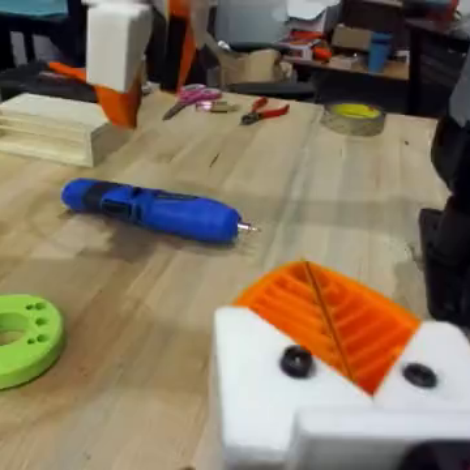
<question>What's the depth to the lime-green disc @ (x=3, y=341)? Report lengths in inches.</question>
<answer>About 14.8 inches</answer>
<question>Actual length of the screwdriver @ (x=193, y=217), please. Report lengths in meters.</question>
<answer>About 0.219 meters</answer>
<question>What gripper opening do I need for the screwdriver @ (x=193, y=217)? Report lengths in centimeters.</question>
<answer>About 4.2 centimeters</answer>
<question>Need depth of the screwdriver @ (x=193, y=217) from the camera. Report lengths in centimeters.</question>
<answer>About 48.5 centimeters</answer>
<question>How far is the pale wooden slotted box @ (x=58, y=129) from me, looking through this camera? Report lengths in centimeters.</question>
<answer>About 66.5 centimeters</answer>
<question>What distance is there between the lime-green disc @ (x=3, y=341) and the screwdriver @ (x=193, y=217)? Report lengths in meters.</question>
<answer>About 0.213 meters</answer>
